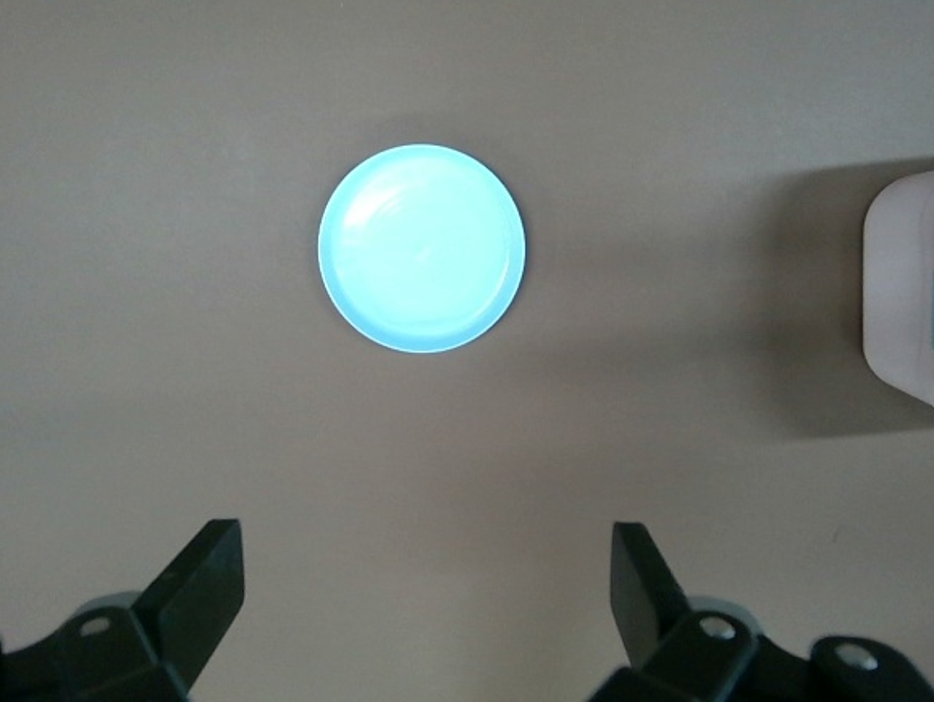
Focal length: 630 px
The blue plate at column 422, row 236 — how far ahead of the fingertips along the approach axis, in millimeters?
419 mm.
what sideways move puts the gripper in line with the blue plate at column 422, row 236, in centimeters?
3.0 cm to the left.
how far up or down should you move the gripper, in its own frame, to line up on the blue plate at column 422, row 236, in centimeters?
10.2 cm up.
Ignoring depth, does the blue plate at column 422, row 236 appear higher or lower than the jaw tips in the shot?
Higher.
